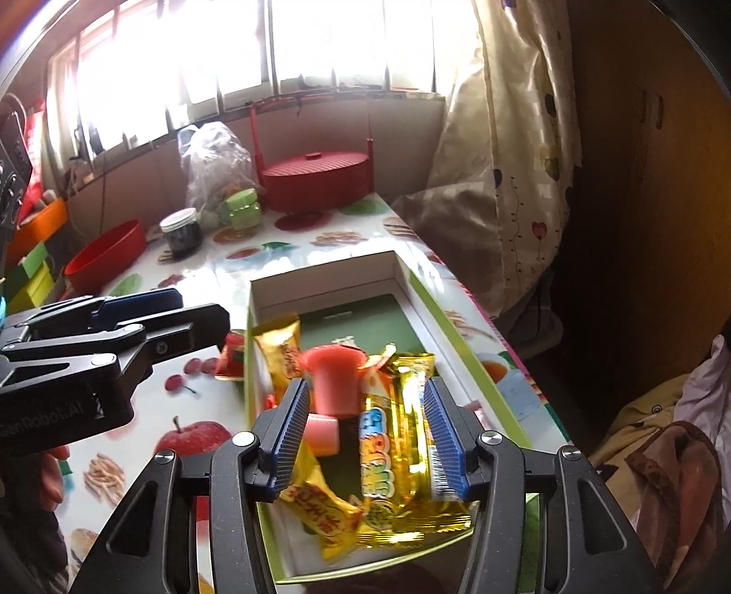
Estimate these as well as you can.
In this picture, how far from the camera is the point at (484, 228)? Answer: 55.9 cm
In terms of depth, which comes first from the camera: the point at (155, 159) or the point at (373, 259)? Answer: the point at (373, 259)
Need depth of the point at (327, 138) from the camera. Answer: 58.3 cm
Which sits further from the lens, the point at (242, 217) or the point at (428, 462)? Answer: the point at (242, 217)
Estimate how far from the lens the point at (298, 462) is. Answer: 12.3 cm
